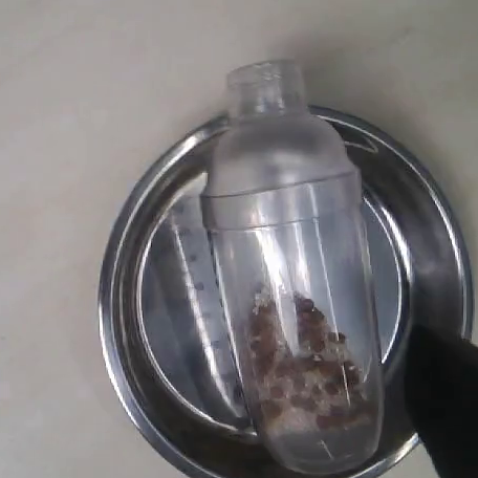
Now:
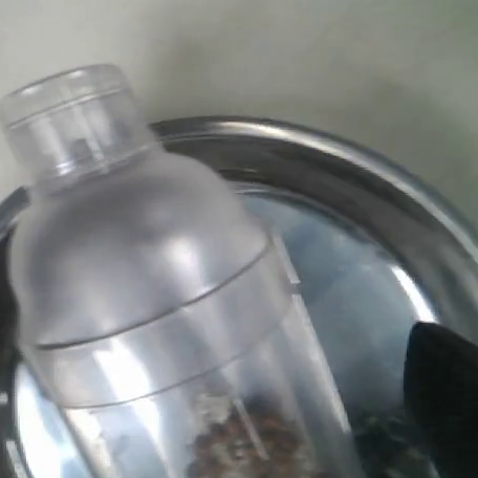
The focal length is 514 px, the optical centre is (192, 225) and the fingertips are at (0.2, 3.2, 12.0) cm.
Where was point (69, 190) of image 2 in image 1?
[257, 121]
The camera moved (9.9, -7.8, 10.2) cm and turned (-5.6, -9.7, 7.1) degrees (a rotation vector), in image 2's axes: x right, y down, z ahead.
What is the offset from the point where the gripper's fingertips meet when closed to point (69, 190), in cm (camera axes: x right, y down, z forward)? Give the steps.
Same point in image 1: (257, 121)
Lens distortion: small
Corrected for the turn = (257, 121) rotated by (5.6, 9.7, -7.1) degrees = (333, 49)
Parallax in x = 333 - 69 = 264 px
Pixels from centre = 333 - 192 = 141 px
Depth = (focal length * move right - pixels from centre * move ahead) / parallax = (514 * 9.9 - 141 * 10.2) / 264 = (5088.6 - 1438.2) / 264 = 3650.4 / 264 = 13.8 cm
Right of the camera = (x - centre x) * depth / focal length = (69 - 192) * 13.8 / 514 = -3.3 cm
Down from the camera = (y - centre y) * depth / focal length = (190 - 225) * 13.8 / 514 = -0.9 cm
Offset = (right, down, depth) - fingertips = (-3.3, -0.9, 13.8) - (0.2, 3.2, 12.0) = (-3.5, -4.1, 1.8) cm
If I closed now, would that point be between the fingertips? no
